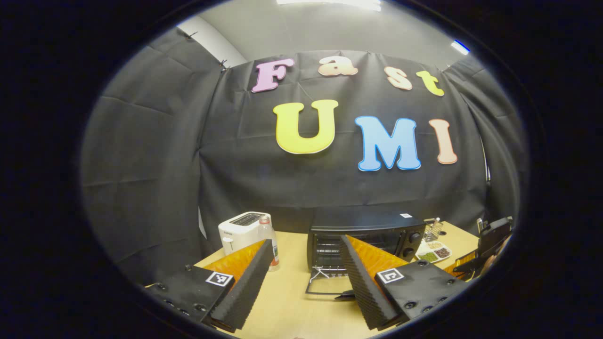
[request] I want to know how far the spot at pixel (378, 193) is from the white toaster near (240, 230).
[reply] 65.5 centimetres
[request] If I drew a straight line from the spot at pixel (188, 249) to the spot at pixel (260, 155), how long would it be?
[reply] 80.5 centimetres
[request] depth from camera for the white toaster near (240, 230)
[reply] 41.6 centimetres
